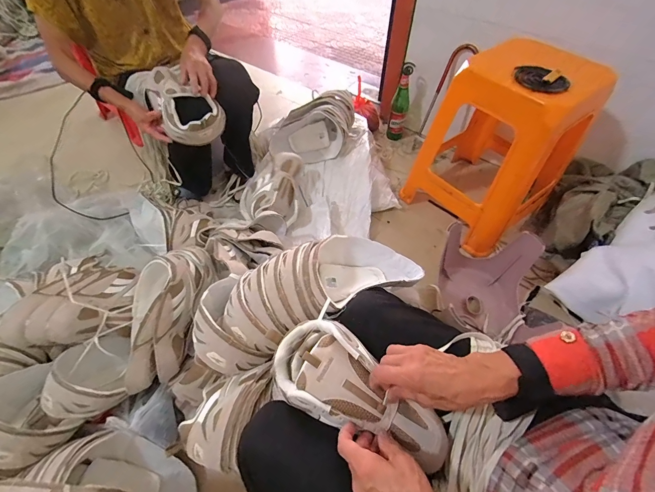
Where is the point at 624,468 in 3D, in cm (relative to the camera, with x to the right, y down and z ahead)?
(20.5, 15.3, 21.5)

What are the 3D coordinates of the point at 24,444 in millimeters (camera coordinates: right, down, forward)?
(-540, 353, 554)

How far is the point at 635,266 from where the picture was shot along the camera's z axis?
0.834m

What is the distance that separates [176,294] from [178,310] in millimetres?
35

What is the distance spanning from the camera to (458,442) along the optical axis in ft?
1.283

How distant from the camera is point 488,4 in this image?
106.8cm

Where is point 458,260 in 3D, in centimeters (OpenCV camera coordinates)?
(40.7, 4.5, 96.9)

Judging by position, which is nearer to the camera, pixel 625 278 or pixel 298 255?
pixel 298 255

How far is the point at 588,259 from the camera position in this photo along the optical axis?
2.871 feet

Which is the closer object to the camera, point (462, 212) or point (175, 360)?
point (175, 360)

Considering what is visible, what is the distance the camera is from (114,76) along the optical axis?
3.024ft

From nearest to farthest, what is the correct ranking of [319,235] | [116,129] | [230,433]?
[230,433] < [319,235] < [116,129]

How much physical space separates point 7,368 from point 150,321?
31.1 centimetres

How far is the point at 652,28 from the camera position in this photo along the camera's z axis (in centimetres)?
81.1

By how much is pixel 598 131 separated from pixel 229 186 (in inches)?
52.22

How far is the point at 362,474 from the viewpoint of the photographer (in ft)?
1.031

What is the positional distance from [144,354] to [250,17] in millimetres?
2624

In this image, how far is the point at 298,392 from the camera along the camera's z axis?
1.316 feet

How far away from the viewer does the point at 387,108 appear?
1416 millimetres

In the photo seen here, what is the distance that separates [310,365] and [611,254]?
945 millimetres

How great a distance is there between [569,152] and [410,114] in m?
0.616

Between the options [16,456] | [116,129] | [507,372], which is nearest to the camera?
[507,372]

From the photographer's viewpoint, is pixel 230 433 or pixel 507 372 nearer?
pixel 507 372
